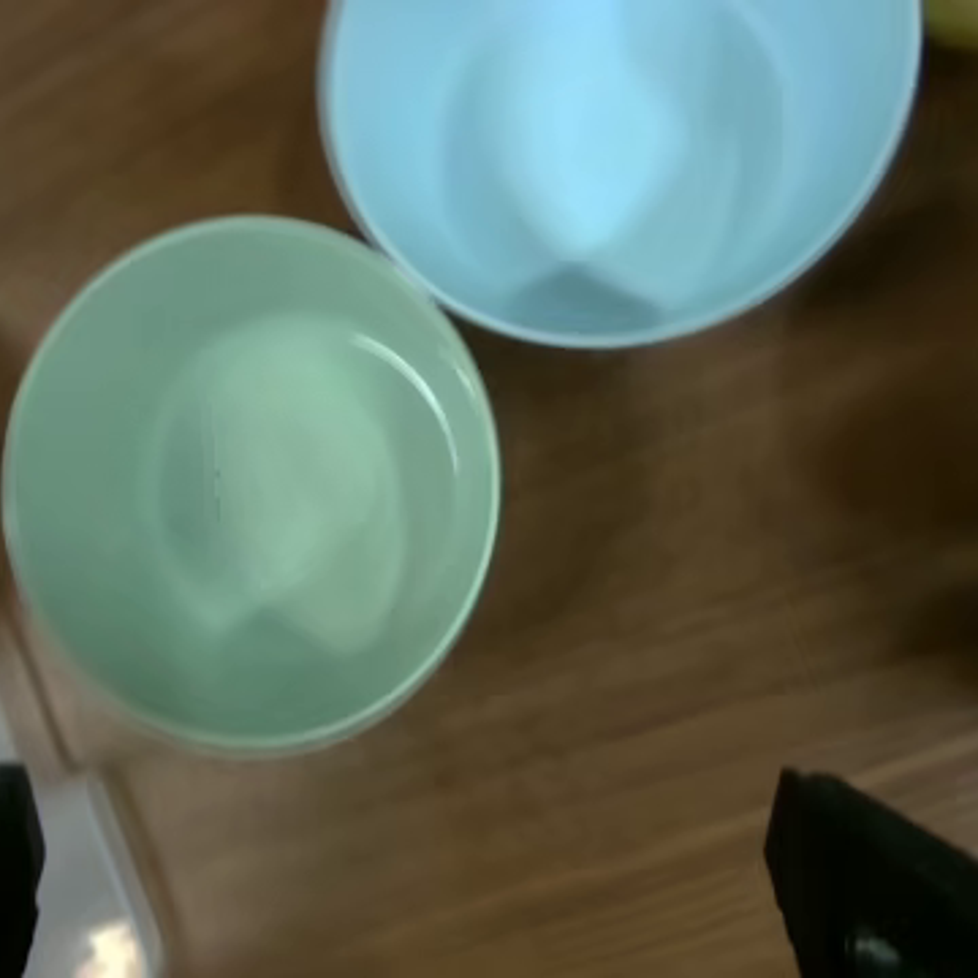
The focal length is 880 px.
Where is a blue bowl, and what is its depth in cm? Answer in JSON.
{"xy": [612, 158], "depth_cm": 22.6}
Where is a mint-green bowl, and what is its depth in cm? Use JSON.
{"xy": [256, 460], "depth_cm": 24.4}
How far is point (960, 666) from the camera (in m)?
0.210
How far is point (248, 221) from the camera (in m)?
0.196
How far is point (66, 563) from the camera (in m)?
0.218
